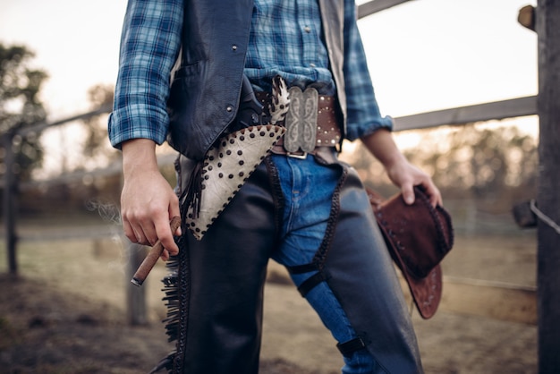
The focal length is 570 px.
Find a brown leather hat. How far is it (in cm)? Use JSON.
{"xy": [416, 243], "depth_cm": 116.2}
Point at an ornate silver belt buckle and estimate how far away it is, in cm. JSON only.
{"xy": [301, 122], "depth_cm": 101.0}
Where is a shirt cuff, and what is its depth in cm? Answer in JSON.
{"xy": [138, 124], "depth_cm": 90.6}
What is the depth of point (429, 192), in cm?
120.7
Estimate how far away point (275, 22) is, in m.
1.02
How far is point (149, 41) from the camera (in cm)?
94.2
